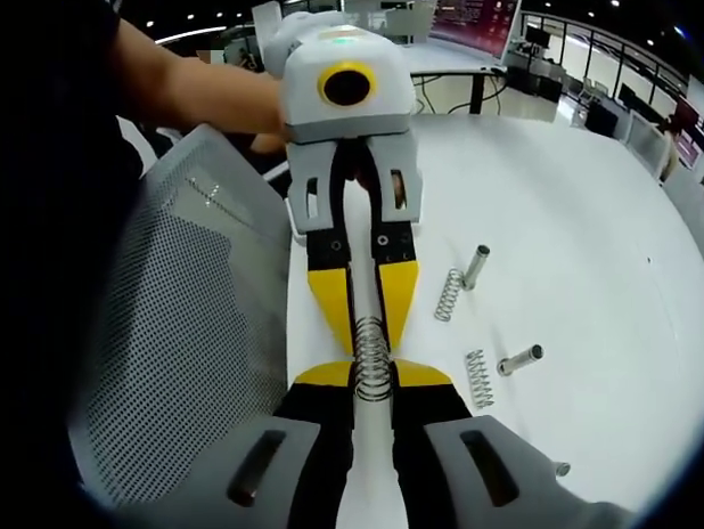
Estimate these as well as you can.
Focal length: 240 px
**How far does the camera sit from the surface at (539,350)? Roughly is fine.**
0.12 meters.

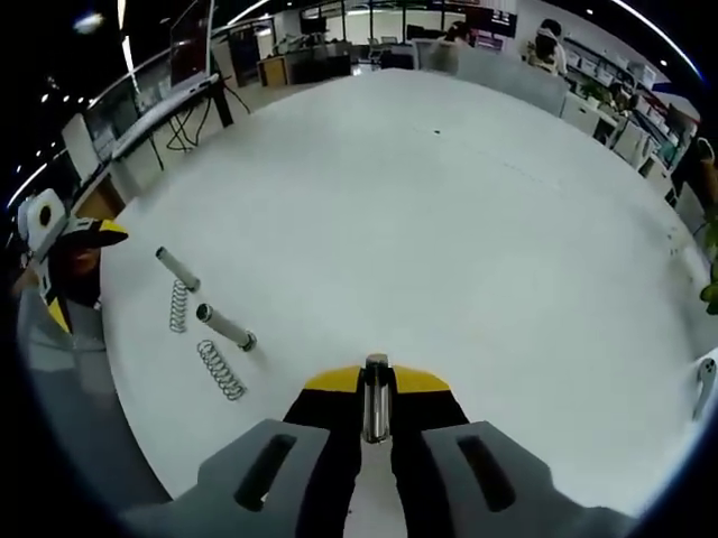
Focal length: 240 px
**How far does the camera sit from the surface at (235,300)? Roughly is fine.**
0.18 meters.

